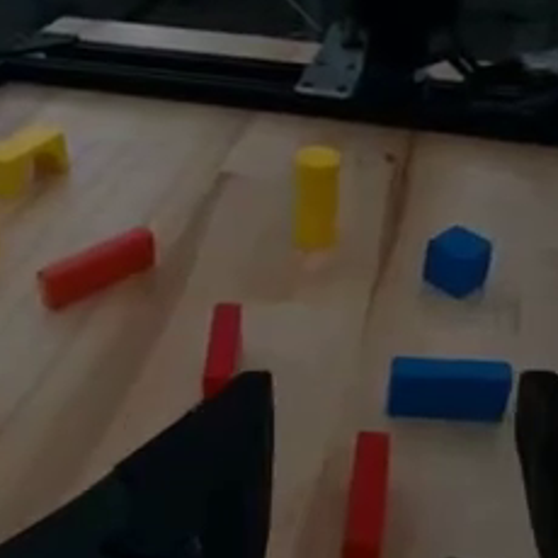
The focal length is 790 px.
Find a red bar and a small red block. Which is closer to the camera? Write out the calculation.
Red bar: pixel (95, 268), depth ≈ 47.8 cm
Small red block: pixel (226, 340), depth ≈ 41.0 cm
Comparison: 41.0 < 47.8
Closer: small red block
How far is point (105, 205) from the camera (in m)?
0.57
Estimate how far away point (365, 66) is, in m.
0.71
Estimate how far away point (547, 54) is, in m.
0.81
